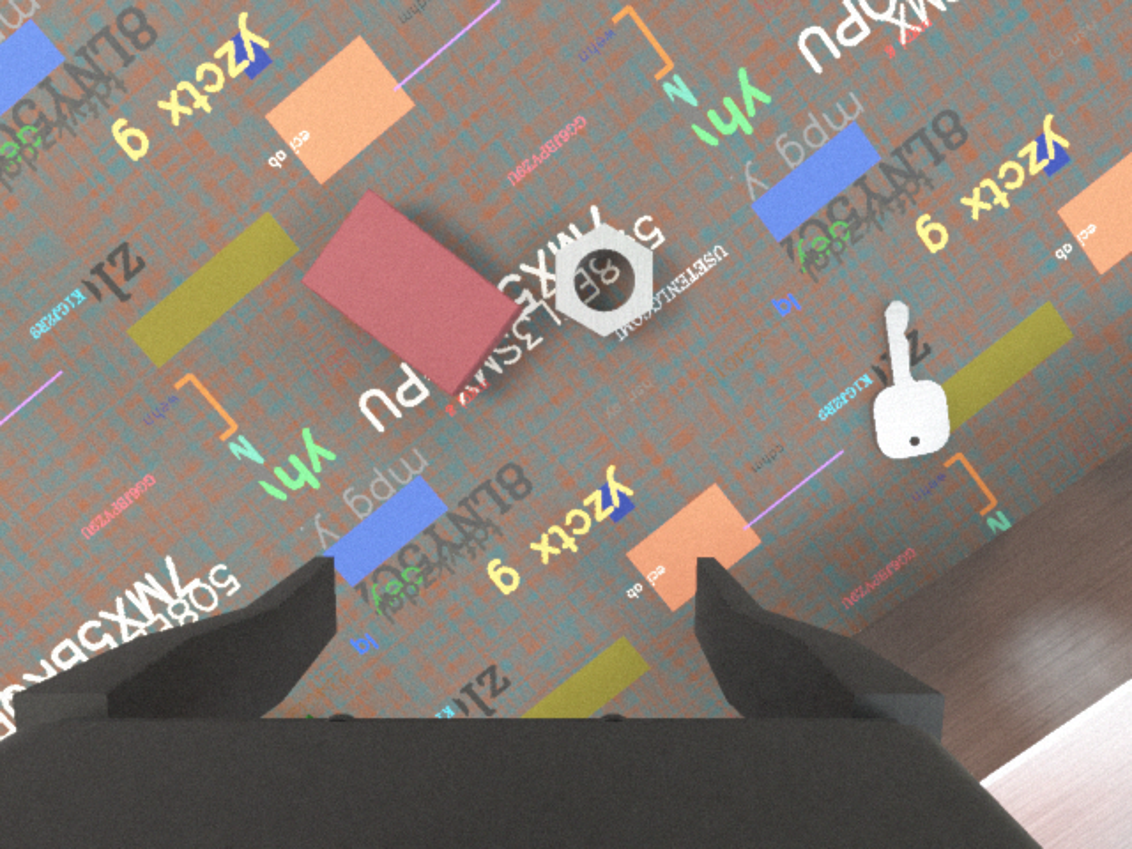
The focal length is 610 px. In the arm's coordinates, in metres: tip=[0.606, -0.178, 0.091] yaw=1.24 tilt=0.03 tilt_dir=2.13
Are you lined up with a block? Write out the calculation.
Block: pixel (413, 294)
Going straight down, the gripper lands at: (527, 512)
Offset right in the image ≈ -0.035 m
Offset up in the image ≈ 0.077 m
Image right, in the arm's axes = (cos(yaw), sin(yaw)) = (cos(1.24), sin(1.24)) = (0.325, 0.946)
Image up, in the arm's axes = (-sin(yaw), cos(yaw)) = (-0.946, 0.325)
Move = offset right × image right + offset up × image up = -0.035 × (0.325, 0.946) + 0.077 × (-0.946, 0.325) = (-0.084, -0.008) m
New position = tip + move = (0.606, -0.178) + (-0.084, -0.008) = (0.522, -0.186) m
Length of the move = √((-0.084)² + (-0.008)²) = 0.084 m
Lined up (within 0.02 m)? 0.084 ≥ 0.02, so no
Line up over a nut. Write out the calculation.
Nut: pixel (614, 252)
Going straight down, the gripper lands at: (527, 512)
Offset right in the image ≈ 0.030 m
Offset up in the image ≈ 0.092 m
Image right, in the arm's axes = (cos(yaw), sin(yaw)) = (cos(1.24), sin(1.24)) = (0.325, 0.946)
Image up, in the arm's axes = (-sin(yaw), cos(yaw)) = (-0.946, 0.325)
Move = offset right × image right + offset up × image up = 0.030 × (0.325, 0.946) + 0.092 × (-0.946, 0.325) = (-0.077, 0.058) m
New position = tip + move = (0.606, -0.178) + (-0.077, 0.058) = (0.529, -0.120) m
Length of the move = √((-0.077)² + 0.058²) = 0.096 m
Lined up before moving (within 0.02 m)? 0.096 ≥ 0.02, so no
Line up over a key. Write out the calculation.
Key: pixel (906, 398)
Going straight down, the gripper lands at: (527, 512)
Offset right in the image ≈ 0.139 m
Offset up in the image ≈ 0.042 m
Image right, in the arm's axes = (cos(yaw), sin(yaw)) = (cos(1.24), sin(1.24)) = (0.325, 0.946)
Image up, in the arm's axes = (-sin(yaw), cos(yaw)) = (-0.946, 0.325)
Move = offset right × image right + offset up × image up = 0.139 × (0.325, 0.946) + 0.042 × (-0.946, 0.325) = (0.005, 0.145) m
New position = tip + move = (0.606, -0.178) + (0.005, 0.145) = (0.611, -0.033) m
Length of the move = √(0.005² + 0.145²) = 0.145 m
Lined up before moving (within 0.02 m)? 0.145 ≥ 0.02, so no
